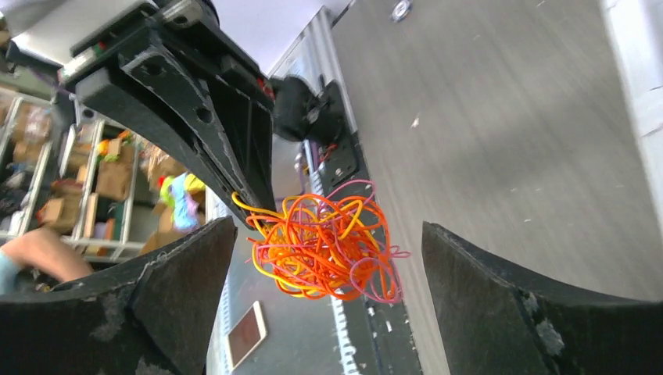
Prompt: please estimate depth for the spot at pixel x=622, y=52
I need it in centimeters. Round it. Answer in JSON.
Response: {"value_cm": 27}

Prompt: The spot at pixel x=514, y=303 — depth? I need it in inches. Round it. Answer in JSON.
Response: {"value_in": 3}

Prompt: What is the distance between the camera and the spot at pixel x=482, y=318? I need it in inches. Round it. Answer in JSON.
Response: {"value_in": 4}

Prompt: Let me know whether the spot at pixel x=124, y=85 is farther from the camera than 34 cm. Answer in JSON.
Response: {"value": false}

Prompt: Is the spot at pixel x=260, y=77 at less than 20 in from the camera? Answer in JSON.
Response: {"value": true}

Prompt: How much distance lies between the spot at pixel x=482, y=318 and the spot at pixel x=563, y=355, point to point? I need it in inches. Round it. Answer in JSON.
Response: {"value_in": 1}

